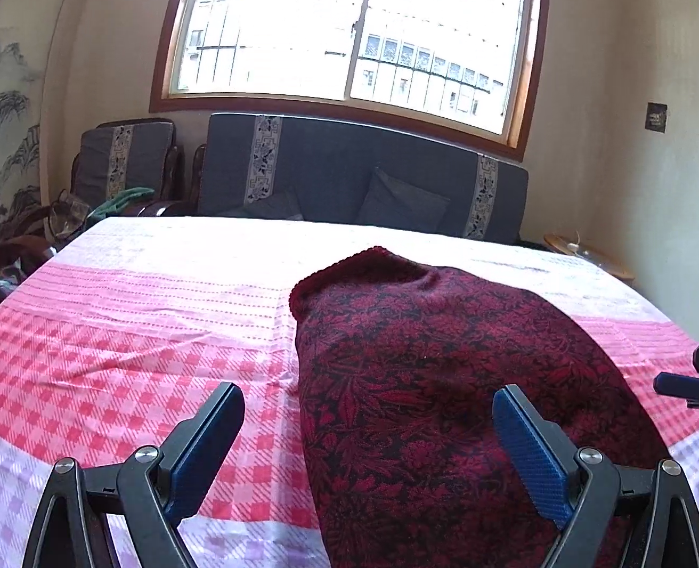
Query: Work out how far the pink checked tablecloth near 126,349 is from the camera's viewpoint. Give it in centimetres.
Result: 26.2 centimetres from the camera.
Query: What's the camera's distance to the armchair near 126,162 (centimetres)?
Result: The depth is 119.9 centimetres.
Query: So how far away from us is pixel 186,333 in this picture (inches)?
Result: The camera is 11.8 inches from pixel 186,333.
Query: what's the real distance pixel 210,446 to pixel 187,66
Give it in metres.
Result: Somewhere around 2.029 metres.
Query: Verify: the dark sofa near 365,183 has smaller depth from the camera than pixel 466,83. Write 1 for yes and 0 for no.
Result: 1
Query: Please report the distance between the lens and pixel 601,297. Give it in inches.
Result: 22.7 inches, roughly.
